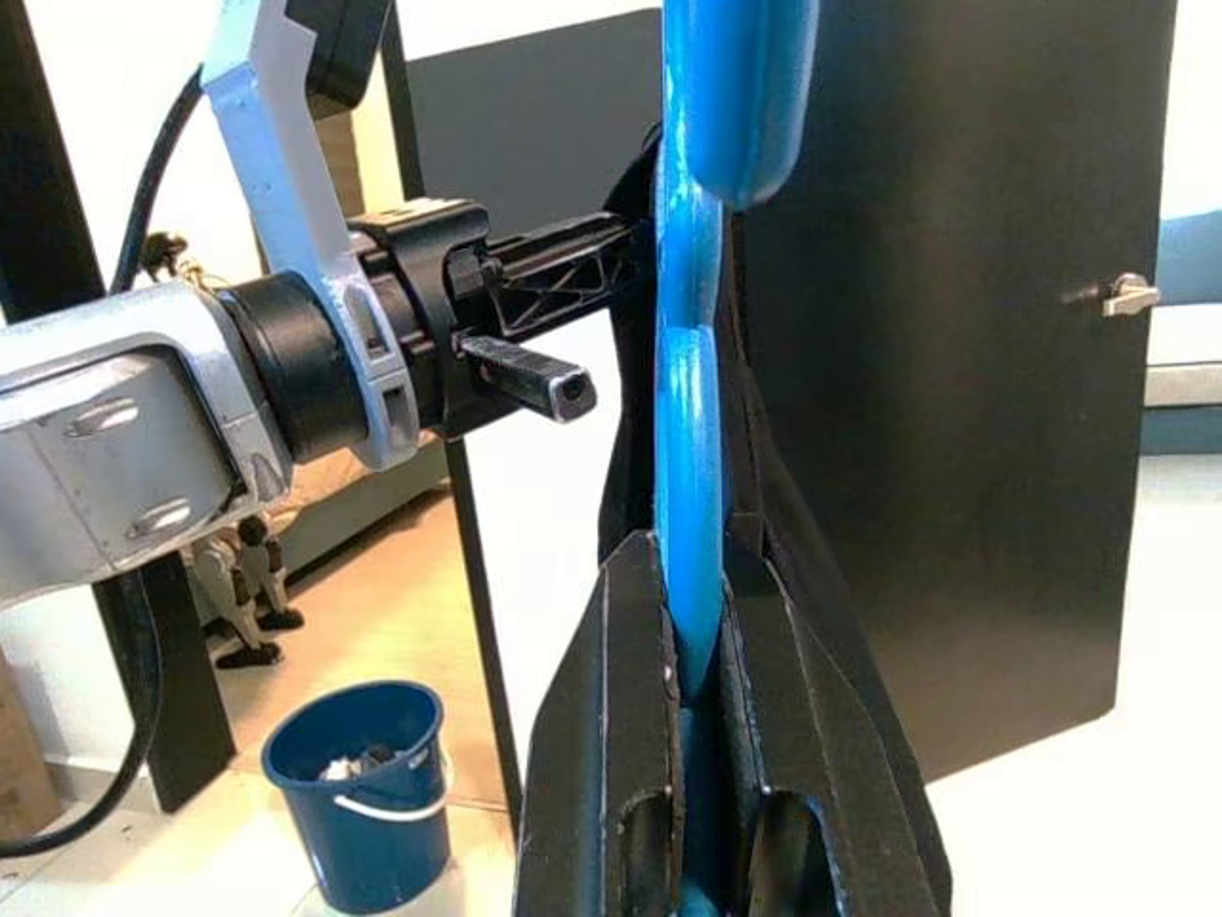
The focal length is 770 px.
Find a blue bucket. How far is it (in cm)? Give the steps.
Position in the image: (373, 805)
Opposite edges: (297, 830), (441, 763)
Span in pixels = √((441 − 297)² + (830 − 763)²) = 159 px
Real span ≈ 21.0 cm
Depth = focal length × real span ÷ span in pixels = 770 × 21.0 ÷ 159 = 101.7 cm
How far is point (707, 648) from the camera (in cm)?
7.9
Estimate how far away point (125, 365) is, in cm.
17.1
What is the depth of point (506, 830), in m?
1.132
